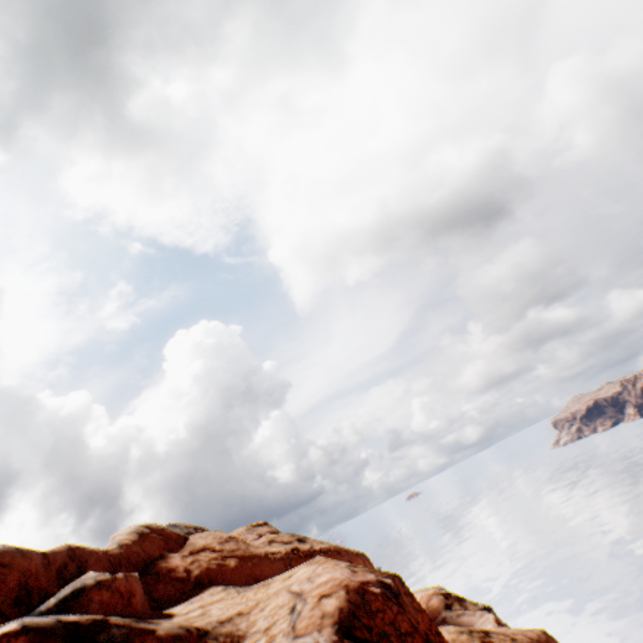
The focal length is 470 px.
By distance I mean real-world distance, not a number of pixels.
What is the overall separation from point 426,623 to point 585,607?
62.4 metres

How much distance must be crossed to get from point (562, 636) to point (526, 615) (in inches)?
465

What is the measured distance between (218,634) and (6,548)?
459 inches

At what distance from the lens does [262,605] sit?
22152 mm

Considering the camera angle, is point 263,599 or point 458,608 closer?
point 263,599

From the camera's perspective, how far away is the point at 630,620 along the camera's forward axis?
62755 millimetres

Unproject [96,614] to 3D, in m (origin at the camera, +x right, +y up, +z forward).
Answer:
(-10.14, -12.92, 20.13)

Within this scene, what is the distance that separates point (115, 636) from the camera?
17803 mm

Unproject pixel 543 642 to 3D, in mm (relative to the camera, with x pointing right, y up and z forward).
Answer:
(13230, -19843, 32072)

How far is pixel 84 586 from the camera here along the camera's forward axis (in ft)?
68.2

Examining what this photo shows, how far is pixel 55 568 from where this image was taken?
77.2ft

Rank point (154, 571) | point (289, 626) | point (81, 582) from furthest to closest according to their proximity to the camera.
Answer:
point (154, 571), point (81, 582), point (289, 626)

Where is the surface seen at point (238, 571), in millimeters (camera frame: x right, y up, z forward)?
(-5840, -16419, 31070)

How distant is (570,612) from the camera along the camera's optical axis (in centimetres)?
7194

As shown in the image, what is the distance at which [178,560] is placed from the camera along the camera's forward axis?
1184 inches

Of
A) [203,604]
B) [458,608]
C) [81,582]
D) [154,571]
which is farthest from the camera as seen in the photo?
[458,608]

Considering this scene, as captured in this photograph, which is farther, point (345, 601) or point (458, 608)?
point (458, 608)

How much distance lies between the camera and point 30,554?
22733 mm

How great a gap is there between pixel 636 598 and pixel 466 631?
51.8 metres

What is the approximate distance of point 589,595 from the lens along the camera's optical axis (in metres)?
74.3

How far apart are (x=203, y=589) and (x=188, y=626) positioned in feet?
29.0

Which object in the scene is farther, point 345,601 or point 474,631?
point 474,631

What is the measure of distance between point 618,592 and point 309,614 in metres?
69.3
